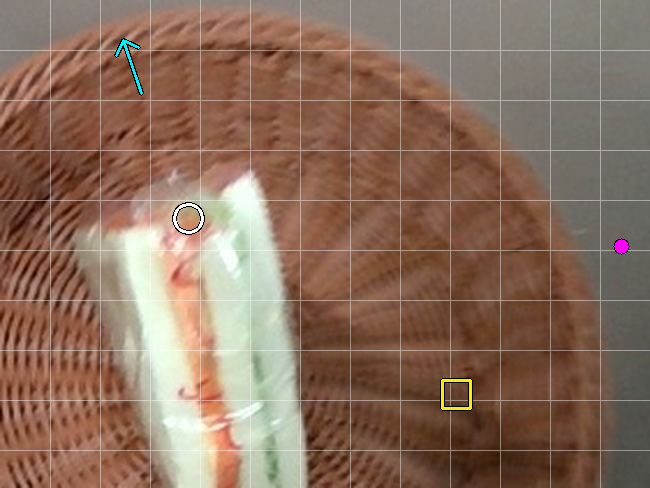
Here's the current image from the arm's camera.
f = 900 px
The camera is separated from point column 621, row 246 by eighteen inches.
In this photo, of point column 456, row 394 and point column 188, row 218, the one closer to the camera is point column 188, row 218.
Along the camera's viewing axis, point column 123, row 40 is fourteen inches out.
